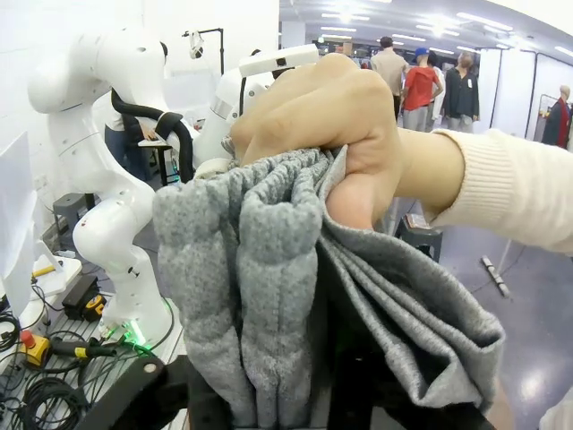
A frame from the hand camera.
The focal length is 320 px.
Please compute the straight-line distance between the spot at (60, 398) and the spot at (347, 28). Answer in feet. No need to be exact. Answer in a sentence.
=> The estimated distance from the spot at (347, 28) to the spot at (60, 398) is 22ft.
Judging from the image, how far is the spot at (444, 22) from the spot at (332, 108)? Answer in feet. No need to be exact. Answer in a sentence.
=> In the real scene, the spot at (444, 22) and the spot at (332, 108) are separated by 22ft, point to point.
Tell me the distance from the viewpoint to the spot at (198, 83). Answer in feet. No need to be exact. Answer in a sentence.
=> From the lens, the spot at (198, 83) is about 8ft away.
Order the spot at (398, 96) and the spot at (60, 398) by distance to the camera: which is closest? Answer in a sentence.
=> Weighing the spot at (398, 96) against the spot at (60, 398) for camera distance, the nearer is the spot at (60, 398).
